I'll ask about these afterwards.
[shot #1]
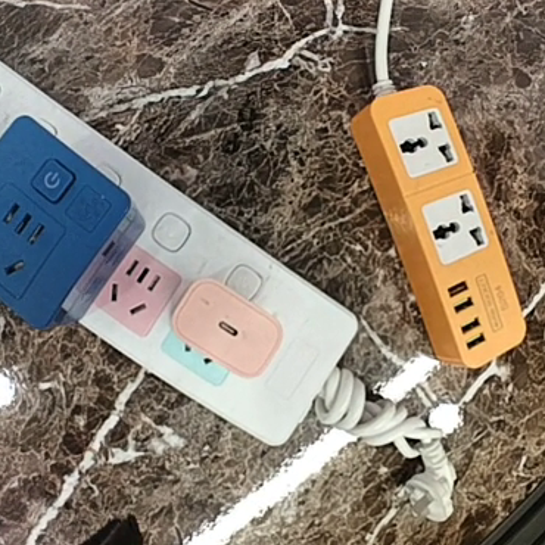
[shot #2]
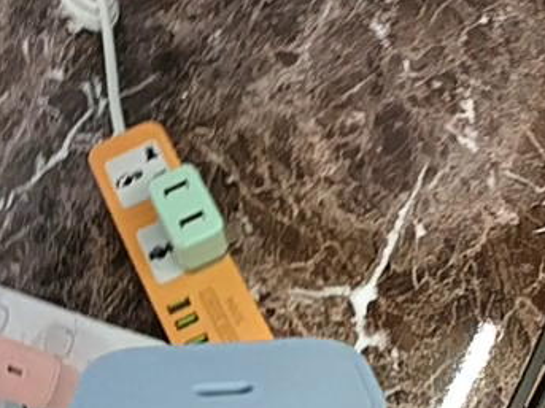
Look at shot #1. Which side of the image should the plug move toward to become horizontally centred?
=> Left
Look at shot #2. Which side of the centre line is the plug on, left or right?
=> Left
